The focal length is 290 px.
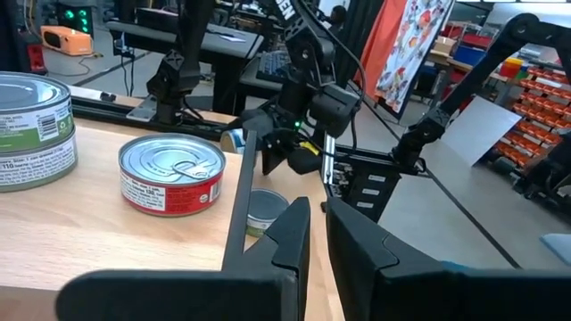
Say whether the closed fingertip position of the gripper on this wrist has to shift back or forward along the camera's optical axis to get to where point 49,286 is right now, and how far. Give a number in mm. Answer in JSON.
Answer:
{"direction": "forward", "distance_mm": 57}

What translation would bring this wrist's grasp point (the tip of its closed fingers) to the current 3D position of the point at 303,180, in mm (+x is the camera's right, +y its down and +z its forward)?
(26, 18, 541)

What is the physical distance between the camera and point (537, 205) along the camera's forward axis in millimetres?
3100

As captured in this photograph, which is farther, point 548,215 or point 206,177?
point 548,215

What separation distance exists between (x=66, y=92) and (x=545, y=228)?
3661mm

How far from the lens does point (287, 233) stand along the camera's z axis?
76mm

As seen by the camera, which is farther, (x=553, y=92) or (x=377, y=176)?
(x=553, y=92)

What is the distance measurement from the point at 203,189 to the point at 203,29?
44.8cm

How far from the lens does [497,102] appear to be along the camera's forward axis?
11.522ft

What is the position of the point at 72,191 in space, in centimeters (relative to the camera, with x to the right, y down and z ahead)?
(-17.9, 2.2, 23.8)

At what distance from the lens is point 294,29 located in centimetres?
45.3

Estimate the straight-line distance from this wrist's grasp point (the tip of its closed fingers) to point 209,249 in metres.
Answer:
0.137

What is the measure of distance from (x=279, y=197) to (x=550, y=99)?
389.1 centimetres

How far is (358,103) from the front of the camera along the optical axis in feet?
1.546

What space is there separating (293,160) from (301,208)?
0.427m

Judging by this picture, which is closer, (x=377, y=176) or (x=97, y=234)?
(x=97, y=234)

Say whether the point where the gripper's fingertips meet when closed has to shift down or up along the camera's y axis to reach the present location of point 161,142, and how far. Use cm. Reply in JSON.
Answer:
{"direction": "up", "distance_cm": 4.0}

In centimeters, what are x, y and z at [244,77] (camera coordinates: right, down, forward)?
(-15.7, -31.3, 103.7)

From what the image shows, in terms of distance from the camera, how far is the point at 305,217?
3.45 inches

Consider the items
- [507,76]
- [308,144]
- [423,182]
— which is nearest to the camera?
[308,144]

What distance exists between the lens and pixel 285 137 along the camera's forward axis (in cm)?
51.3

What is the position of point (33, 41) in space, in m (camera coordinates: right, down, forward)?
(-2.762, -1.335, 3.109)

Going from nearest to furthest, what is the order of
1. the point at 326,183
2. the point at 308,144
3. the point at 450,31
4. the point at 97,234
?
the point at 97,234, the point at 308,144, the point at 326,183, the point at 450,31

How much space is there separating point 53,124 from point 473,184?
372.3 centimetres

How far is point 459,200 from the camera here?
2763mm

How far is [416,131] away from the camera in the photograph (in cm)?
74.7

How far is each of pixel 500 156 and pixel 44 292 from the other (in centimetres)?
446.9
